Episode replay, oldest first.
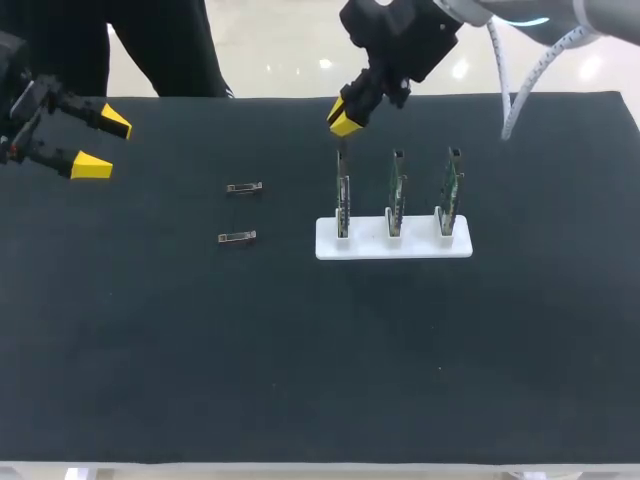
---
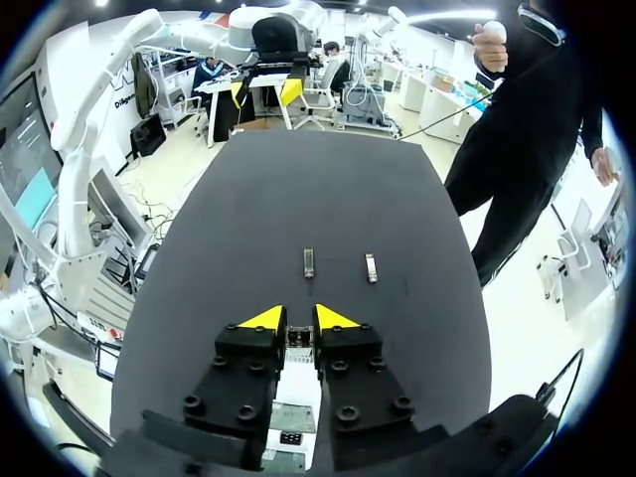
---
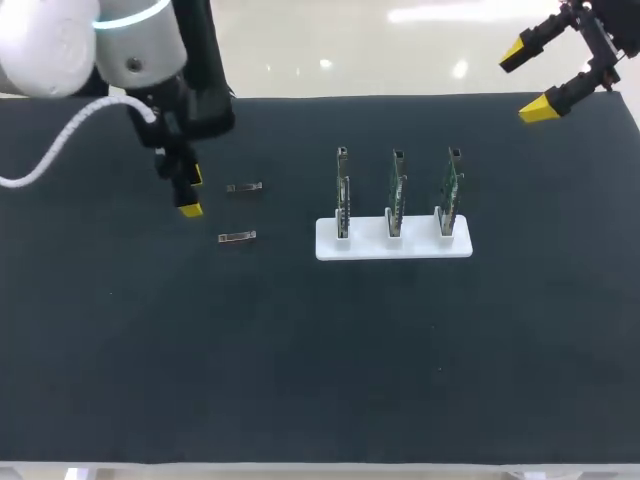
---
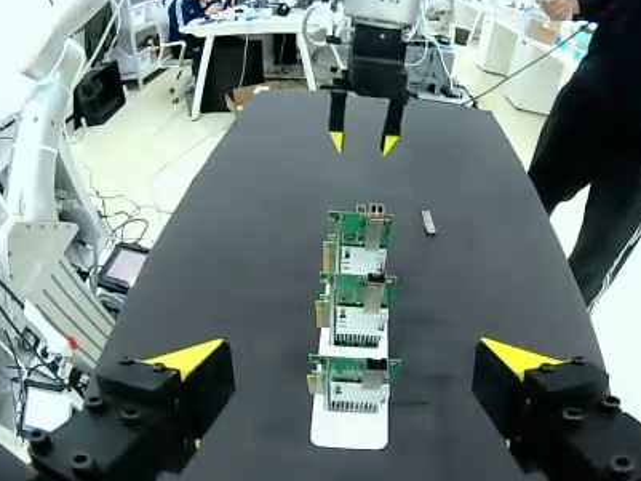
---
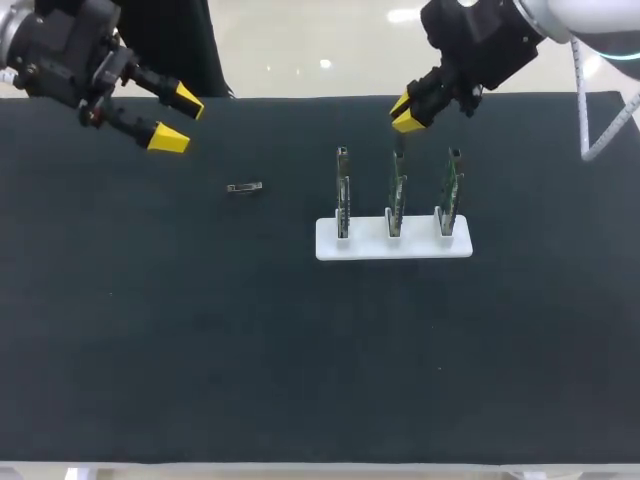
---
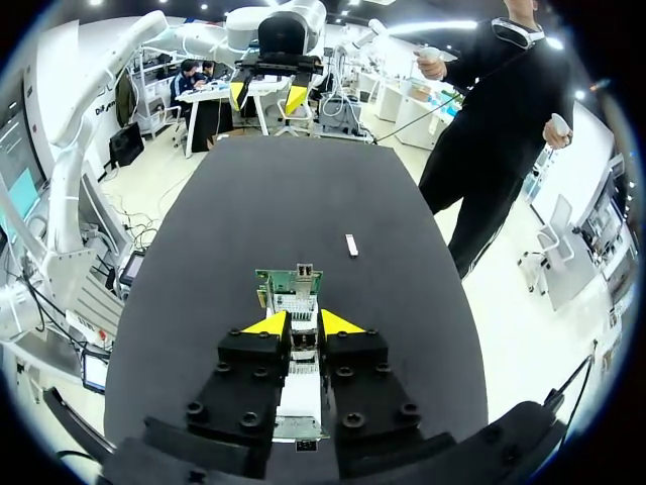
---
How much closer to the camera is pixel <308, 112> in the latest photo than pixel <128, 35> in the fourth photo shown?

51.9 centimetres

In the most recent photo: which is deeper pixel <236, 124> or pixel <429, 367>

pixel <236, 124>

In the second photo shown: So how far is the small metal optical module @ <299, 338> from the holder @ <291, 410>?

around 15.9 centimetres

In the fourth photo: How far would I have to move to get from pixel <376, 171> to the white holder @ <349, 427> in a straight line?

around 45.5 centimetres

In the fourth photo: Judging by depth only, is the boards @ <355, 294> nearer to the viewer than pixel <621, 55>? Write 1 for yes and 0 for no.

1

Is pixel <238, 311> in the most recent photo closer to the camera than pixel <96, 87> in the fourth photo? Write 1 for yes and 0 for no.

1

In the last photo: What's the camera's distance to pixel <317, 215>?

around 46.5 centimetres

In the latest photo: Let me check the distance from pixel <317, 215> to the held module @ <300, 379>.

around 32.8 centimetres

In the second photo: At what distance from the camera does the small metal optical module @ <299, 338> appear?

around 11.7 centimetres

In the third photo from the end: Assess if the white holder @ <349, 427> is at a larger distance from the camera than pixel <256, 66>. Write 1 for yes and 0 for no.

0

